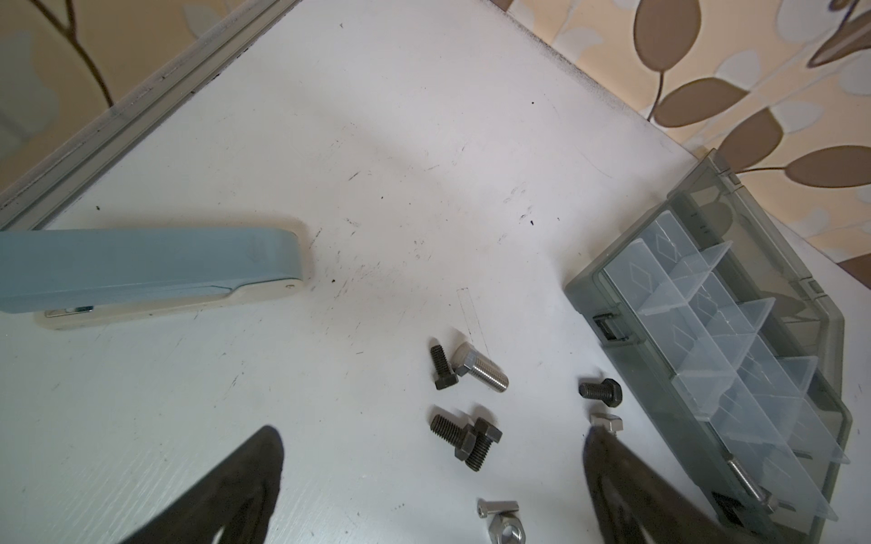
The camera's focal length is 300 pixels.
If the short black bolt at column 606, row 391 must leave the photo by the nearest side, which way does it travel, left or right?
Right.
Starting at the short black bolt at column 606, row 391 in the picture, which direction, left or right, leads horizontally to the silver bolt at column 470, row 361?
Left.
